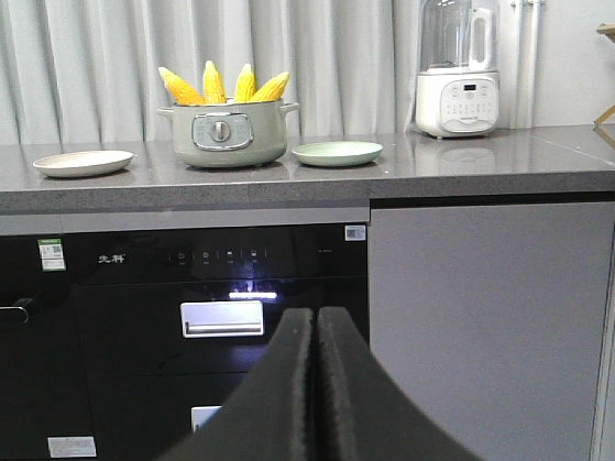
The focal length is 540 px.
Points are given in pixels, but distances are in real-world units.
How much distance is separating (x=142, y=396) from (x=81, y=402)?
0.128 meters

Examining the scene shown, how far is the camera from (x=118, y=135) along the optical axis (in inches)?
64.36

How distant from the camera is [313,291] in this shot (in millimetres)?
1090

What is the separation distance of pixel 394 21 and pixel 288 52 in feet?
1.032

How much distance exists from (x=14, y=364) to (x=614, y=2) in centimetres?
174.4

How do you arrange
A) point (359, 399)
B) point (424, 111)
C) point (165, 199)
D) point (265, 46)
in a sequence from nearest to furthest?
point (359, 399) < point (165, 199) < point (424, 111) < point (265, 46)

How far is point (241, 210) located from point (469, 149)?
0.577 m

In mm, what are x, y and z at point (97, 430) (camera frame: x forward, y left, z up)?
(1197, 448, -428)

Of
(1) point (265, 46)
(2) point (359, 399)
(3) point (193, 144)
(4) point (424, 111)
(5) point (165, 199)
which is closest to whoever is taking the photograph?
(2) point (359, 399)

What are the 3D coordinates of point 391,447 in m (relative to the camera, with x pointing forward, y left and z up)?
(0.069, -0.011, -0.027)

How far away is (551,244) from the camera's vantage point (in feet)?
3.400

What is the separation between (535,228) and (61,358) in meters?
0.980

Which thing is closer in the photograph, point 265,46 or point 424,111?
point 424,111

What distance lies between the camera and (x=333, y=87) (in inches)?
61.29

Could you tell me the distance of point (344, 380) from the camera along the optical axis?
0.087m

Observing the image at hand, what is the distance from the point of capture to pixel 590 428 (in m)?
1.159

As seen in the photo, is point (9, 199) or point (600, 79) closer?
point (9, 199)

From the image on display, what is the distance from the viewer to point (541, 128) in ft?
5.048

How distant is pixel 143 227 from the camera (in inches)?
41.62

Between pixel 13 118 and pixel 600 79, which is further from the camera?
pixel 13 118

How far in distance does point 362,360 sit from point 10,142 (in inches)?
72.59

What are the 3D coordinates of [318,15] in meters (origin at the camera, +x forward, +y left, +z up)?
(1.516, -0.032, 0.605)

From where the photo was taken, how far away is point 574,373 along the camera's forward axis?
3.672 ft
